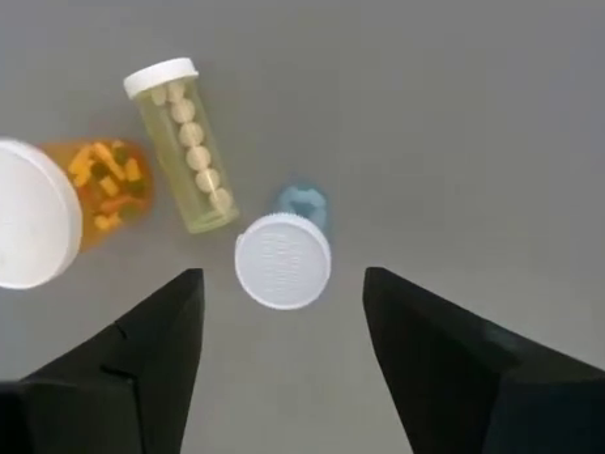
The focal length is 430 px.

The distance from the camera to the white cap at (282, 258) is 11.4 centimetres.
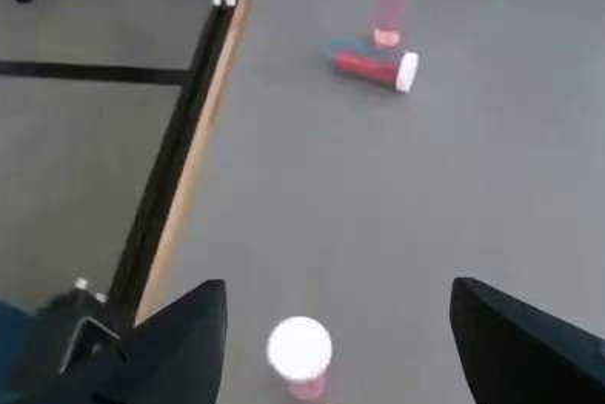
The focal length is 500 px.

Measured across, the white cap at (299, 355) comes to 2.7 centimetres.
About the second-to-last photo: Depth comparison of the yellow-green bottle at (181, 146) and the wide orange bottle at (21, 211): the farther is the yellow-green bottle.
